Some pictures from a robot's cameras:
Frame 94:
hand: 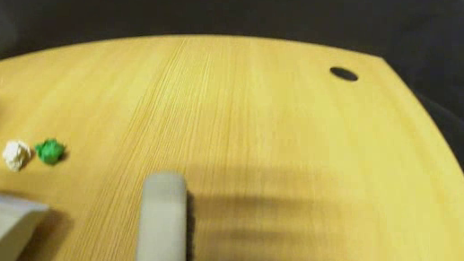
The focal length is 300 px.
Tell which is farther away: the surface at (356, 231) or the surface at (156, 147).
surface at (156, 147)
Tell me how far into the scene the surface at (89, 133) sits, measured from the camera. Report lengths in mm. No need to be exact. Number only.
321
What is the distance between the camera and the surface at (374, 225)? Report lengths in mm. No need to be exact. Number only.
235
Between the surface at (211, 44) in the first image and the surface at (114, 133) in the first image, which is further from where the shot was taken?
surface at (211, 44) in the first image
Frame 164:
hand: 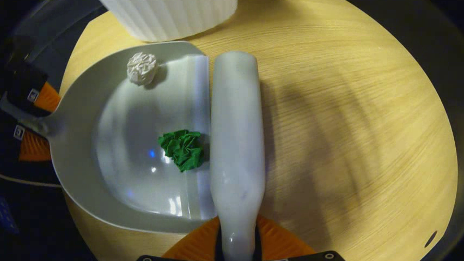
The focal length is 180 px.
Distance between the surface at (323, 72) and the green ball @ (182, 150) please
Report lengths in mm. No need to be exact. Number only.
190
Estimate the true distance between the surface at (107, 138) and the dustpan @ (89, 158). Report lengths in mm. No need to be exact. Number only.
40
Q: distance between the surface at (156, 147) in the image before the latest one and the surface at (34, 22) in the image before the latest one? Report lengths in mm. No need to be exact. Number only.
504
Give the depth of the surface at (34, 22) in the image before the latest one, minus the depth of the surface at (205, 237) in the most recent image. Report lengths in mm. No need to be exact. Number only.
399
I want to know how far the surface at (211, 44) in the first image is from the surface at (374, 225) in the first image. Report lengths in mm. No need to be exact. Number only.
445
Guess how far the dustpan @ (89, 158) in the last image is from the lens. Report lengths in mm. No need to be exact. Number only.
166
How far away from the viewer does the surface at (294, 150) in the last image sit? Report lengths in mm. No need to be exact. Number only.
165
